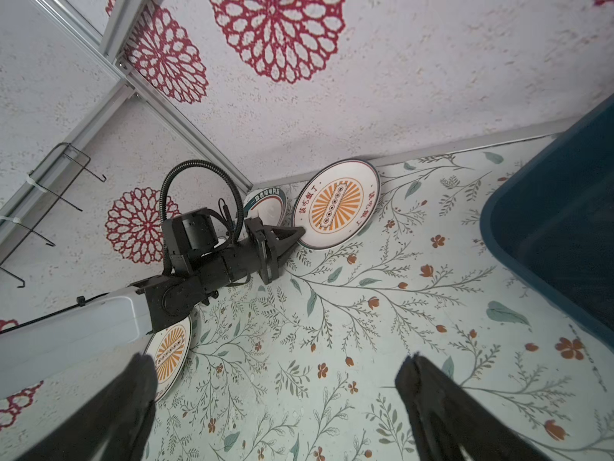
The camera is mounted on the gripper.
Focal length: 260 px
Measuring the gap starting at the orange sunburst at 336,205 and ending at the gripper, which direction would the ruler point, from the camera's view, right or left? Left.
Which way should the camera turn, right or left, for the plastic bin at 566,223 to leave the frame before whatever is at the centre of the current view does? Left.
